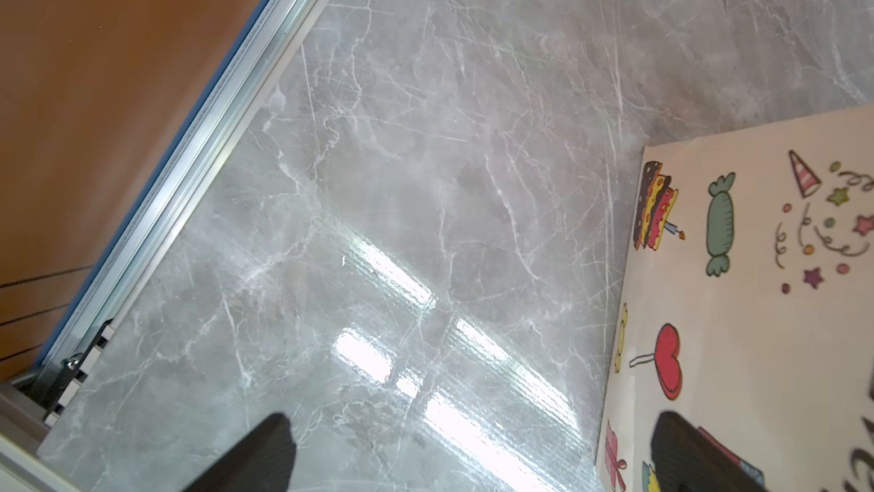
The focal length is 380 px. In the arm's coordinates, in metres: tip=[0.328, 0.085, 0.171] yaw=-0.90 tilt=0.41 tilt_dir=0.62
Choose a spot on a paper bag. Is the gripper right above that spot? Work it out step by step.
Paper bag: at (770, 221)
Going straight down, the gripper lands at: (470, 285)
Offset right in the image ~ 0.107 m
Offset up in the image ~ 0.048 m
Image right, in the arm's axes = (cos(yaw), sin(yaw)) = (cos(-0.90), sin(-0.90)) = (0.622, -0.783)
Image up, in the arm's axes = (-sin(yaw), cos(yaw)) = (0.783, 0.622)
Move = offset right * image right + offset up * image up = 0.107 * (0.622, -0.783) + 0.048 * (0.783, 0.622) = (0.104, -0.054) m
Goal = tip + move = (0.328, 0.085) + (0.104, -0.054) = (0.432, 0.031) m
Length of the move = sqrt(0.104**2 + (-0.054)**2) = 0.117 m
Lined up (within 0.02 m)? 0.117 >= 0.02, so no
